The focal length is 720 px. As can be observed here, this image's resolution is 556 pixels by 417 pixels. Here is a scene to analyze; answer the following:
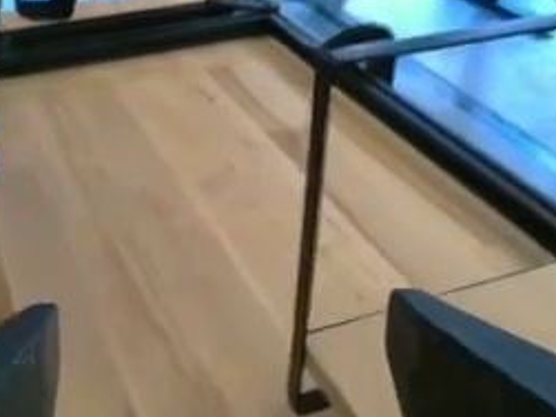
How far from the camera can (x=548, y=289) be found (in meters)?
0.379

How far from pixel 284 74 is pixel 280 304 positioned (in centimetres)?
31.5

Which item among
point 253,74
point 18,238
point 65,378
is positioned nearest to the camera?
point 65,378

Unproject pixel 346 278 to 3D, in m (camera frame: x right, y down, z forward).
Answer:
(0.039, 0.042, 0.445)

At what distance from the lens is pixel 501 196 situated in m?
0.510

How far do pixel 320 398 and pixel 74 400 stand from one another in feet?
0.397

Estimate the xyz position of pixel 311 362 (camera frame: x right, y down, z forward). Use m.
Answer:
(0.013, 0.069, 0.330)

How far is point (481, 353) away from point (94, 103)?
22.43 inches

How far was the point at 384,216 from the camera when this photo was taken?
50.0cm

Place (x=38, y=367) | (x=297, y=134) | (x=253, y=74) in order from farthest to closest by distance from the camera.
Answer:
(x=253, y=74), (x=297, y=134), (x=38, y=367)

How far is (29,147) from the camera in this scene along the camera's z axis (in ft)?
1.793

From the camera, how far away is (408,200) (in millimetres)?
518

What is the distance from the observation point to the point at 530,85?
2.810 m

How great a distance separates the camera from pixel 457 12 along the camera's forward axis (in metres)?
3.403

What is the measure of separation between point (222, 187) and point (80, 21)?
1.074ft

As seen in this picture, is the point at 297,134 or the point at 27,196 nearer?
the point at 27,196

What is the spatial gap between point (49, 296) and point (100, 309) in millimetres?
33

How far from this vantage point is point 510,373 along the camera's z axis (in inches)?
3.17

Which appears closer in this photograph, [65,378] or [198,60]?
[65,378]

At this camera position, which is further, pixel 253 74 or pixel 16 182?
pixel 253 74

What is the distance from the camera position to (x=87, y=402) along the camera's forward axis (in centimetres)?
34.9

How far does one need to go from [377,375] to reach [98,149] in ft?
1.030

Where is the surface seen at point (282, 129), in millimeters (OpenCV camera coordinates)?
(1, -64, 593)
